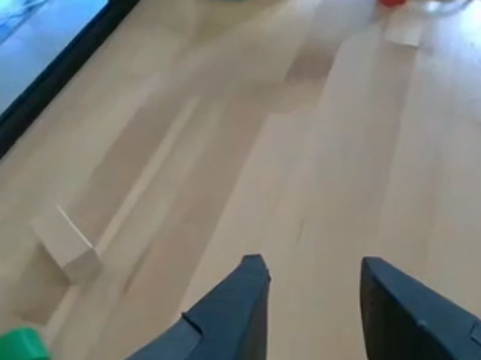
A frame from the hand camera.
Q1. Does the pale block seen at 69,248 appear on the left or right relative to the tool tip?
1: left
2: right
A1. 1

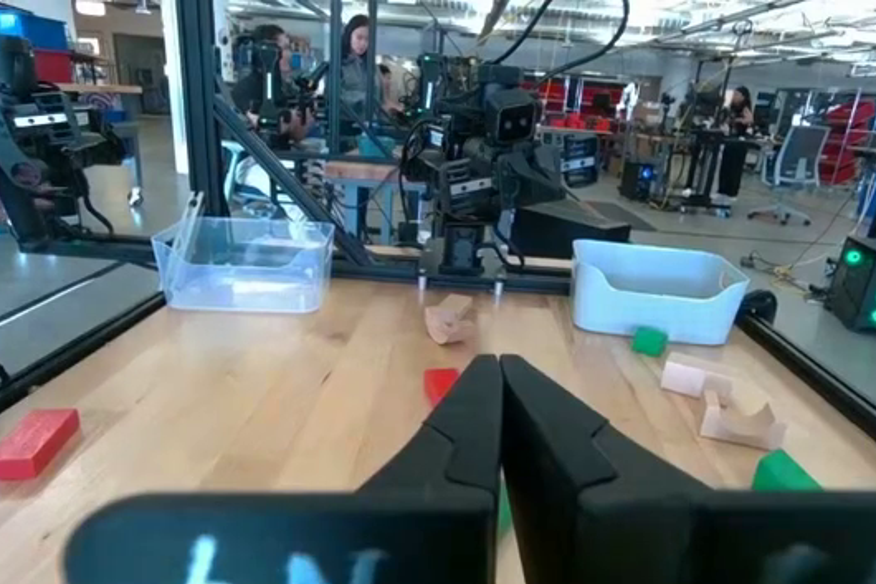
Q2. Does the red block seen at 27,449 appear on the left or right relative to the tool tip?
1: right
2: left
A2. 2

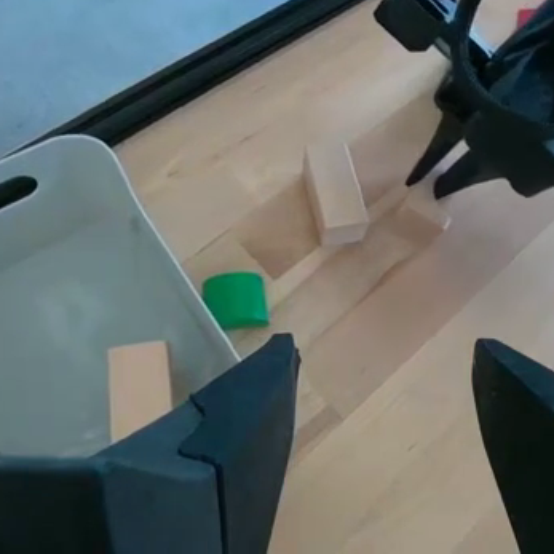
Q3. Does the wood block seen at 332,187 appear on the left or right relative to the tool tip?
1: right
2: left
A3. 2

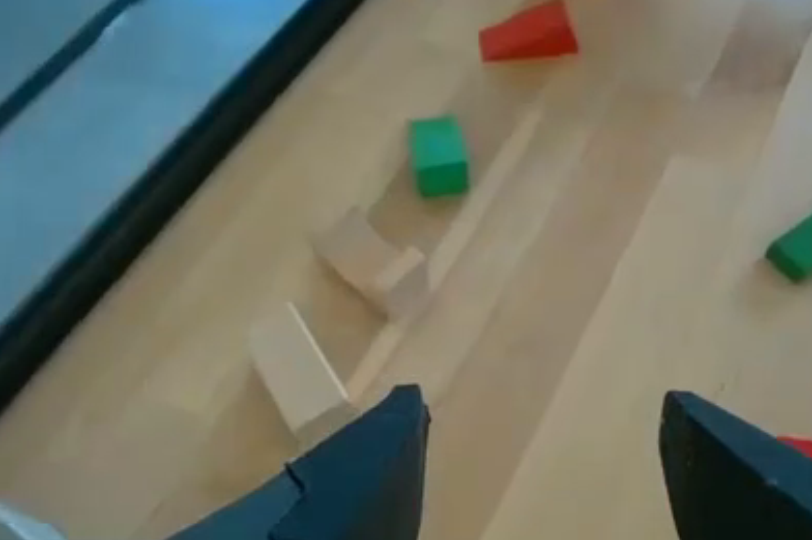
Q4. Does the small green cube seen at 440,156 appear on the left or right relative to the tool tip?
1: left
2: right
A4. 1

